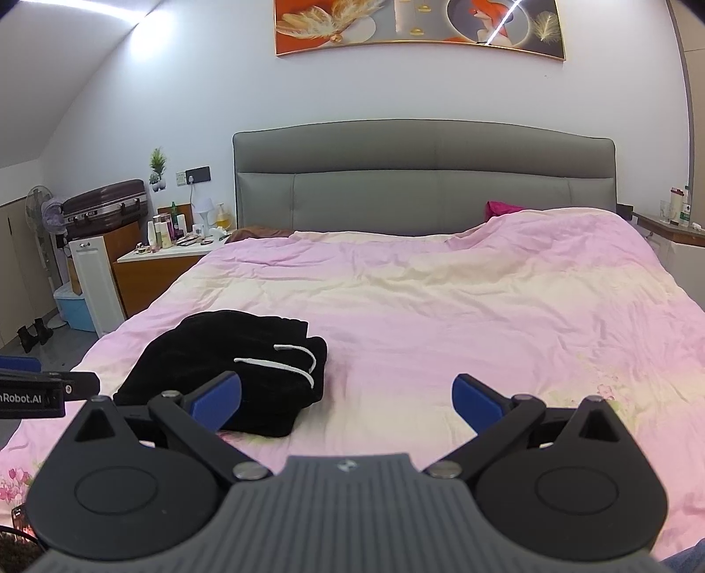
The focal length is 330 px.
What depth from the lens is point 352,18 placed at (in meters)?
1.21

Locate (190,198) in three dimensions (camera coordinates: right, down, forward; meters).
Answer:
(-0.974, -0.601, 1.776)

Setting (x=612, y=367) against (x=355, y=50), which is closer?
(x=612, y=367)

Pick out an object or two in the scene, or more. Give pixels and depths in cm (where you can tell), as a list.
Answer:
- pants (229, 362): 53.9 cm
- bare cover (485, 309): 73.9 cm
- shelf (668, 228)

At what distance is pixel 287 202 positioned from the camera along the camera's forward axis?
1488 millimetres

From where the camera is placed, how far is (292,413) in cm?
46.9

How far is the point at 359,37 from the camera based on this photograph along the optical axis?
1.26 metres

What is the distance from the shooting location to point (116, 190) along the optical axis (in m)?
1.53

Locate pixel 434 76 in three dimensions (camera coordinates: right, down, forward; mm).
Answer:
(410, -1066, 1290)

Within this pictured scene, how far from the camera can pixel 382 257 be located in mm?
1011

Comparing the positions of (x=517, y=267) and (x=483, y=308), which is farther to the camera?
(x=517, y=267)

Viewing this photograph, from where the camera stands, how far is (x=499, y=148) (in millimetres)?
1227

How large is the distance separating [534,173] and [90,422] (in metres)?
1.59

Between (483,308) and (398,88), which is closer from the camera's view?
(483,308)

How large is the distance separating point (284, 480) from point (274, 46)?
75.91 inches

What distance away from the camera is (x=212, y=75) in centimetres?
145.1

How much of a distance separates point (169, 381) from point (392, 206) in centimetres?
113.3

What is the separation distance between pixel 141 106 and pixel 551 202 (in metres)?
2.44
